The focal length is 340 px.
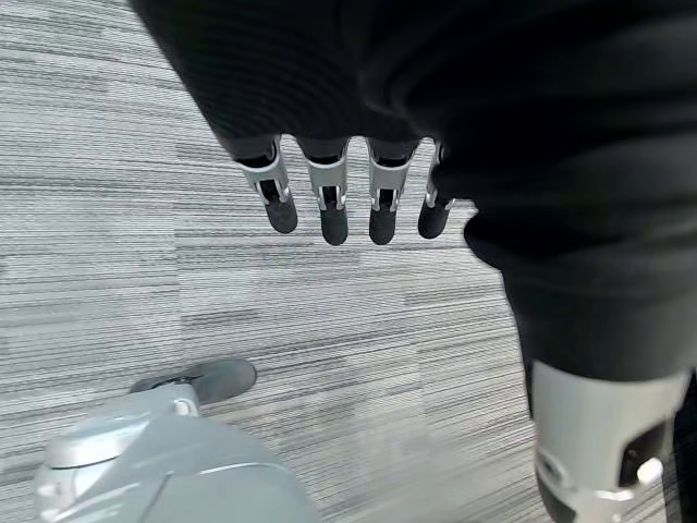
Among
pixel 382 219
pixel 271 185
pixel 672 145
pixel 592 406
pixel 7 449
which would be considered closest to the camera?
pixel 672 145

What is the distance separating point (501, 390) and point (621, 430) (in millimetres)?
736

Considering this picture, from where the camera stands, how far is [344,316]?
0.611m

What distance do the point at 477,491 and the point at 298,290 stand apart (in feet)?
1.760

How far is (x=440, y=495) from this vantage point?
65.1 centimetres

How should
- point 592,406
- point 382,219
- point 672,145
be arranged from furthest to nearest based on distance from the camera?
point 382,219 > point 592,406 > point 672,145

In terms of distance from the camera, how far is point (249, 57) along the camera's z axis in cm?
6.2

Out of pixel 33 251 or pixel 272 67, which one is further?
pixel 33 251

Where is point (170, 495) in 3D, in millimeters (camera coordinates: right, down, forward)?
(-81, 94, 150)

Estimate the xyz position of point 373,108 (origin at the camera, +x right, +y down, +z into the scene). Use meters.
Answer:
(0.004, -0.036, 0.072)

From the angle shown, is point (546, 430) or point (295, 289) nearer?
point (546, 430)

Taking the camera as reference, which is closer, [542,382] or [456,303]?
[542,382]

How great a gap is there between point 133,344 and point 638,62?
2.011ft

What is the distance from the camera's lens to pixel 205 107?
0.077 meters

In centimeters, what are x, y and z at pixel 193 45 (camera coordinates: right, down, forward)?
(-2.9, -4.2, 6.1)

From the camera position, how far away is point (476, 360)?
0.704m

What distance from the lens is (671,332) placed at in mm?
53

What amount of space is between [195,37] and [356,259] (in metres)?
0.573

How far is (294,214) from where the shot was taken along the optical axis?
0.171 meters

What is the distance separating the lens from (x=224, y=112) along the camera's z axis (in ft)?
0.255

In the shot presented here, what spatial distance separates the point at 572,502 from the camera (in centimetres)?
7.5

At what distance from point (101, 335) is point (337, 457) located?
0.416 metres

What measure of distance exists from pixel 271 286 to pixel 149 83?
0.381 meters
